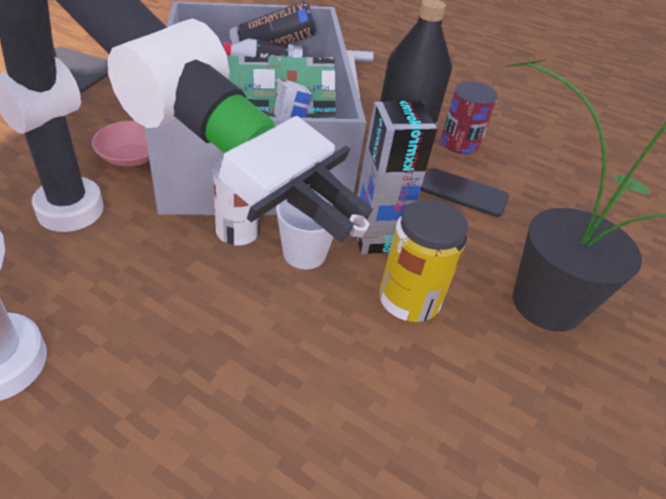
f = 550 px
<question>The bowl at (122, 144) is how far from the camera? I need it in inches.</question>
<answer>36.9 in</answer>
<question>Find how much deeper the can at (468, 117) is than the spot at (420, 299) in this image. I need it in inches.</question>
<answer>11.0 in</answer>
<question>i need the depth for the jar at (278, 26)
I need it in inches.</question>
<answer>37.7 in</answer>
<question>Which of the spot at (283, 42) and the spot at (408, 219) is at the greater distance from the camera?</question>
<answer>the spot at (283, 42)</answer>
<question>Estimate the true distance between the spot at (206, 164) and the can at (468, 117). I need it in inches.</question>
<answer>18.7 in</answer>
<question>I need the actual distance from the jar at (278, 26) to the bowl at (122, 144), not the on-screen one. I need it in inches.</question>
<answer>13.6 in</answer>
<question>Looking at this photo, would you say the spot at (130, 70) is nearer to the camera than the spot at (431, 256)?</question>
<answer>yes</answer>
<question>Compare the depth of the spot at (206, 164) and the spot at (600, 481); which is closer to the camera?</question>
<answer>the spot at (600, 481)</answer>
